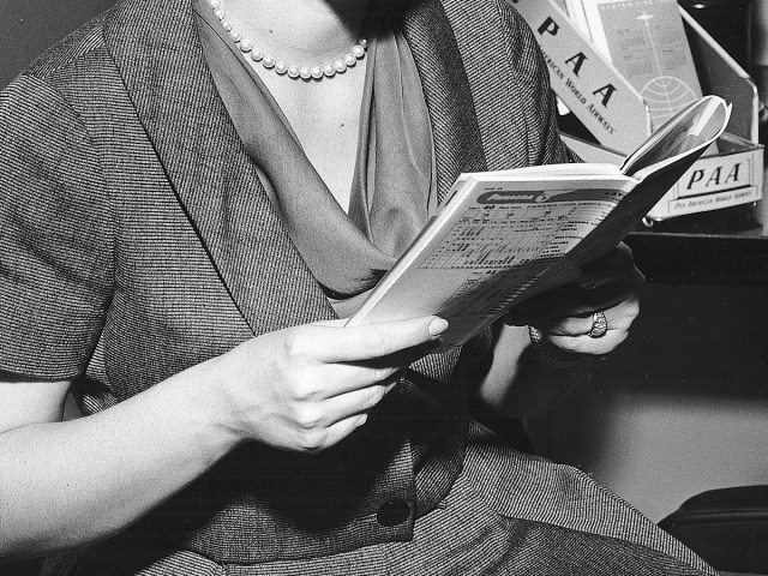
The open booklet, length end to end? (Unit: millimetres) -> 280 mm
